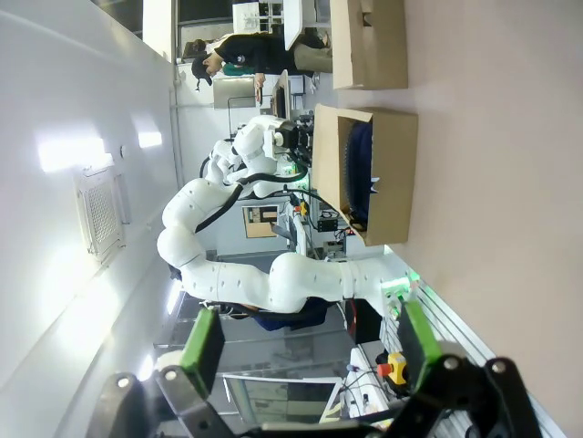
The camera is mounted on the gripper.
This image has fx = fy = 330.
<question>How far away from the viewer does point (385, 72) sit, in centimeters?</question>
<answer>49.7</answer>
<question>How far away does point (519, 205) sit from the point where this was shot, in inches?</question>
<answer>11.8</answer>
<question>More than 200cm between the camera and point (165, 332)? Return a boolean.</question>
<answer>true</answer>
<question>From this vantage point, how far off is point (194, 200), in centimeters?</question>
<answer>95.6</answer>
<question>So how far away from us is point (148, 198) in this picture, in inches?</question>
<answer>158.4</answer>
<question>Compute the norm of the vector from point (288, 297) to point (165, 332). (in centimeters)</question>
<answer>387.9</answer>
